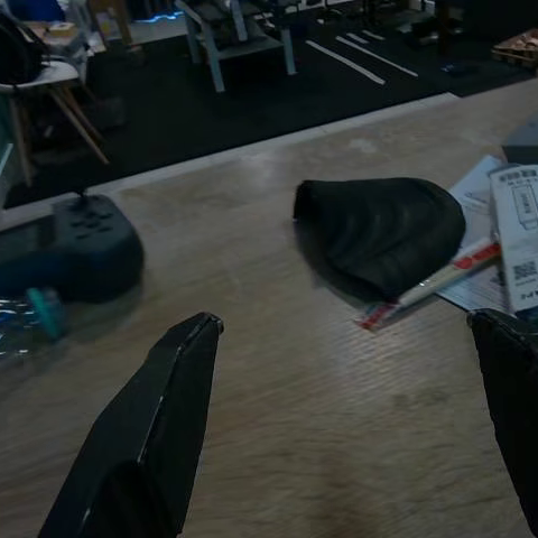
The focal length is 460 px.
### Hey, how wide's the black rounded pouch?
About 9.9 centimetres.

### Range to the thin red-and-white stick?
About 24.3 centimetres.

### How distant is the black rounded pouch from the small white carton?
About 8.3 centimetres.

